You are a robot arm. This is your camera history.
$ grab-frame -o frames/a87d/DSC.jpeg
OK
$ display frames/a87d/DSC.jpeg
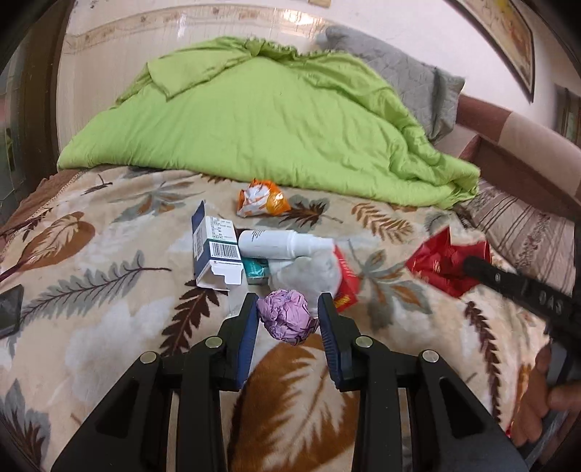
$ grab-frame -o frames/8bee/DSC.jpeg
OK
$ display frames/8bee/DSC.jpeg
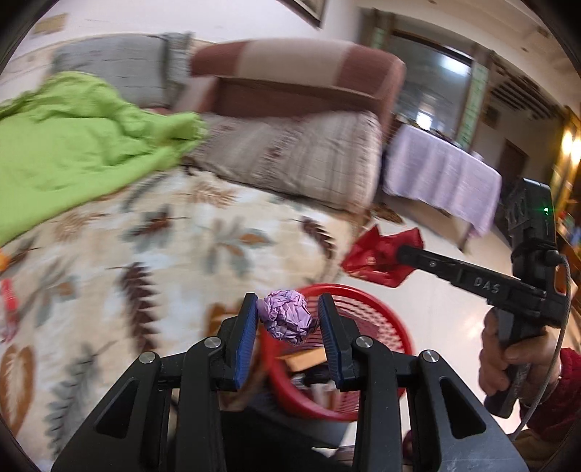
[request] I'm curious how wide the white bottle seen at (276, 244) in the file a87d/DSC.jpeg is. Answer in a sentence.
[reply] I'd estimate 0.030 metres.
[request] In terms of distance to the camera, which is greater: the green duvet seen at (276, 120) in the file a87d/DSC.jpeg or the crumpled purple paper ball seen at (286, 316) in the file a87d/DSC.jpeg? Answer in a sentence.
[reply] The green duvet is the farther one.
